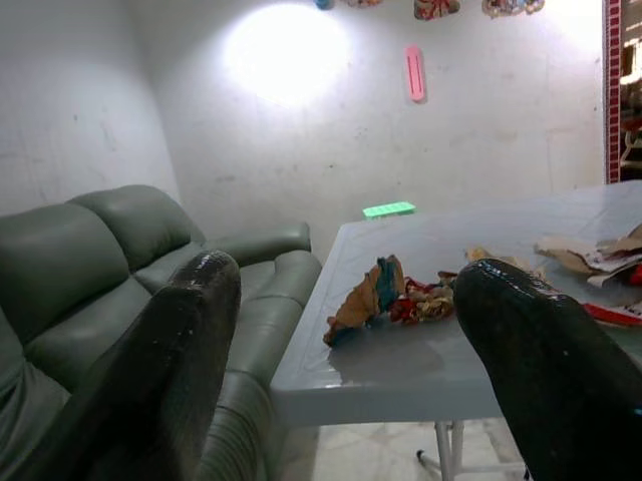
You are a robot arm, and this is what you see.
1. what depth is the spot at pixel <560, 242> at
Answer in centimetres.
69.9 centimetres
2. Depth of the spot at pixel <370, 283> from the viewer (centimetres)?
48.0 centimetres
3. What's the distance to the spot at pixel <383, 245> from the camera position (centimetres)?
93.4 centimetres
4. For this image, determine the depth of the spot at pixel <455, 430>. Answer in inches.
34.3 inches
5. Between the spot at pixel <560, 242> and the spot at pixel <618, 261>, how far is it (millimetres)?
185 millimetres
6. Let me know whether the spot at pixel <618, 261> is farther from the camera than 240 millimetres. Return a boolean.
True
